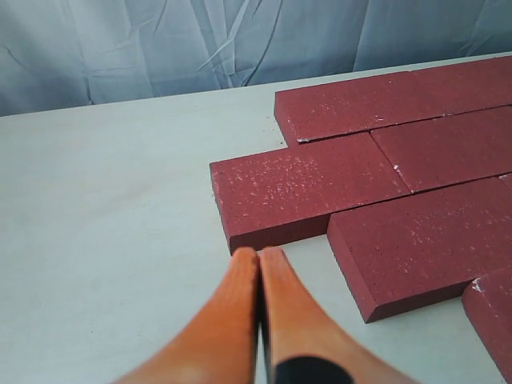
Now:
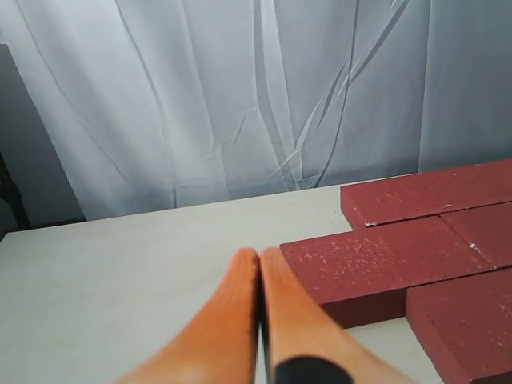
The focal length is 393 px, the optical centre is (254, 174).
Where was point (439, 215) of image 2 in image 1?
[369, 131]
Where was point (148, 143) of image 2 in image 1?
[45, 24]
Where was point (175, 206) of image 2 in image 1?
[89, 98]
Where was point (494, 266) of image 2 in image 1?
[412, 191]
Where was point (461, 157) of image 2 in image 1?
[397, 53]
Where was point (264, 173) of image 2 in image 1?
[192, 65]
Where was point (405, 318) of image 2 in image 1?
[325, 236]
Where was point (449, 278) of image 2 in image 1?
[370, 202]
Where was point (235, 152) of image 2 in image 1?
[157, 40]
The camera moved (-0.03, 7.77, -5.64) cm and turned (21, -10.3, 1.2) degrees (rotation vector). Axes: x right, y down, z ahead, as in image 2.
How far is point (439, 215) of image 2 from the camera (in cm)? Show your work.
Same point in image 1: (369, 131)
Lens distortion: small
Corrected for the turn = (369, 131) rotated by (-21, 10.3, -1.2) degrees = (457, 277)
Shift in y = 277 − 215 = 62 px
Pixels from centre = 277 − 174 = 103 px
Depth = (focal length × move down − pixels from centre × move ahead) ÷ shift = (393 × 7.77 − 103 × (-5.64)) ÷ 62 = (3053.61 − (-580.92)) ÷ 62 = 3634.53 ÷ 62 = 58.6 cm
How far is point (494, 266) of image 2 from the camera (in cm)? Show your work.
Same point in image 1: (412, 191)
Lens distortion: small
Corrected for the turn = (412, 191) rotated by (-21, 10.3, -1.2) degrees = (524, 350)
Shift in y = 350 − 266 = 84 px
Pixels from centre = 350 − 174 = 176 px
Depth = (focal length × move down − pixels from centre × move ahead) ÷ shift = (393 × 7.77 − 176 × (-5.64)) ÷ 84 = (3053.61 − (-992.64)) ÷ 84 = 4046.25 ÷ 84 = 48.2 cm
